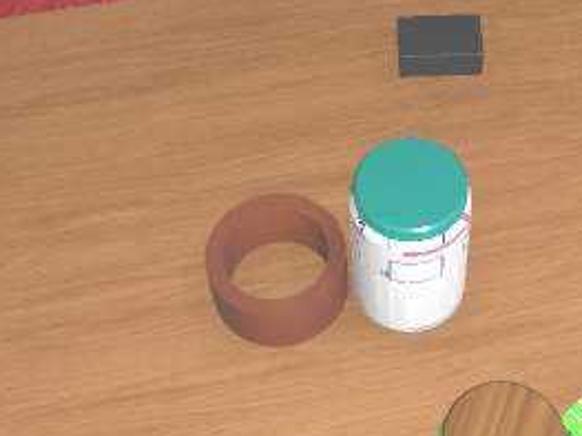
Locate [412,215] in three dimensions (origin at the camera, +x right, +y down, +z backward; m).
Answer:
(0.077, -0.001, -0.724)

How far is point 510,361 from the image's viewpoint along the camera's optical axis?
2.667 feet

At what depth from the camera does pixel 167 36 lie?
1.007m

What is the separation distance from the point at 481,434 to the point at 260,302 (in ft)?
0.635

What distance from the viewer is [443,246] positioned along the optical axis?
73.7cm

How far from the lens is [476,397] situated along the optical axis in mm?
694

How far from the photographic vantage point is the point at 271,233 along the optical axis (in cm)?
87.1

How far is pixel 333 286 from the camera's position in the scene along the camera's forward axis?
80.3 centimetres

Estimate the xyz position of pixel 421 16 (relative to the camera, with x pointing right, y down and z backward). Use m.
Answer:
(0.111, -0.172, -0.962)

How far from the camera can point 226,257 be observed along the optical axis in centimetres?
84.3

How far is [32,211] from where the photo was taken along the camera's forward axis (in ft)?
3.007

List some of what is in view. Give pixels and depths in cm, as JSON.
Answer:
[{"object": "box", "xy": [439, 45], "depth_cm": 94.3}, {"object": "jar", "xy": [410, 233], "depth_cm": 72.1}]
